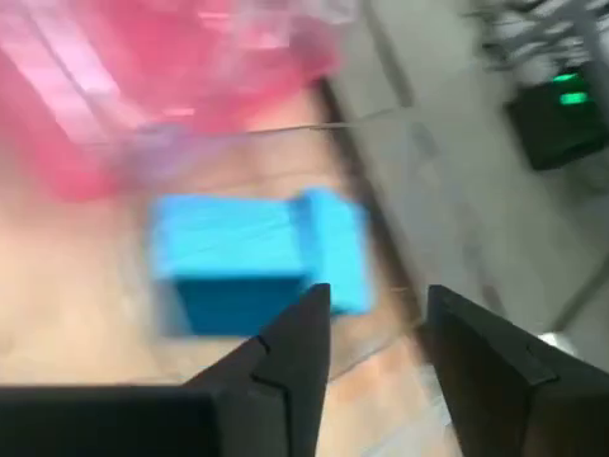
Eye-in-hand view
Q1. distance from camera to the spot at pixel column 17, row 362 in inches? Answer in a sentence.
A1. The image puts the spot at pixel column 17, row 362 at a depth of 10.1 inches.

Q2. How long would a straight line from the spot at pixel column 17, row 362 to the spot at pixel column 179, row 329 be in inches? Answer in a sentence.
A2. Measured point to point, the spot at pixel column 17, row 362 and the spot at pixel column 179, row 329 are 3.7 inches apart.

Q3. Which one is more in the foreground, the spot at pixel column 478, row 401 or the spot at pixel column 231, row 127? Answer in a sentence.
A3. In the depth comparison of the spot at pixel column 478, row 401 and the spot at pixel column 231, row 127, the closer one is the spot at pixel column 478, row 401.

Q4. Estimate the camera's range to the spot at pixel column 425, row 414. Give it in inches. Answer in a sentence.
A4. Along the camera's viewing axis, the spot at pixel column 425, row 414 is 15.9 inches out.

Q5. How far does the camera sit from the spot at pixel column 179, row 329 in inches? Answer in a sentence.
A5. The range from the camera to the spot at pixel column 179, row 329 is 12.1 inches.

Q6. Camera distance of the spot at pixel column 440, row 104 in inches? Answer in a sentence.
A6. The range from the camera to the spot at pixel column 440, row 104 is 85.5 inches.

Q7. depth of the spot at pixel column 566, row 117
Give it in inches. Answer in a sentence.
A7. The spot at pixel column 566, row 117 has a depth from the camera of 91.2 inches.

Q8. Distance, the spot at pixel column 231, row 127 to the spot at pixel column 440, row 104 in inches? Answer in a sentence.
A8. distance from the spot at pixel column 231, row 127 to the spot at pixel column 440, row 104 is roughly 81.3 inches

